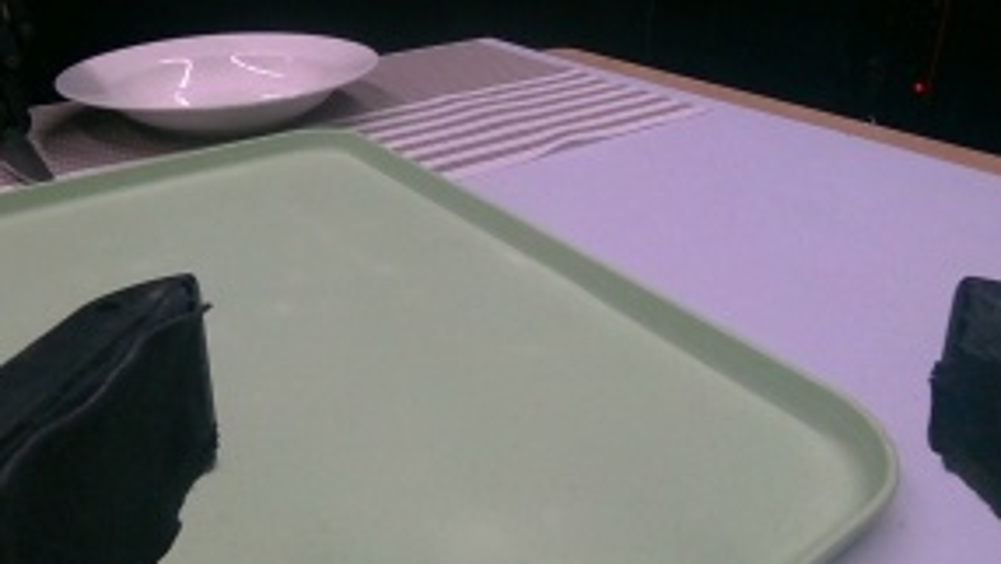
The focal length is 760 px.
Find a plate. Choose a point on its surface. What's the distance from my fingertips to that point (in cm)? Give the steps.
Where the fingertips would meet: pixel (562, 296), depth ~ 11.2 cm
Plate: pixel (215, 78), depth ~ 57.7 cm
Ahead = object depth - fingertip depth = 57.7 - 11.2 = 46.5 cm
Right of the fingertips ~ -22.7 cm
Down from the fingertips ~ -13.8 cm
Total distance = sqrt(ahead**2 + right**2 + down**2) = sqrt(46.5**2 + (-22.7)**2 + (-13.8)**2) = 53.6 cm
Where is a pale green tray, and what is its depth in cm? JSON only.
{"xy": [376, 359], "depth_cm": 27.0}
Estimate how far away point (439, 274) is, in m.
0.33
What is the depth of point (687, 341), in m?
0.27
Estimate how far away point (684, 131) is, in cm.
51.2
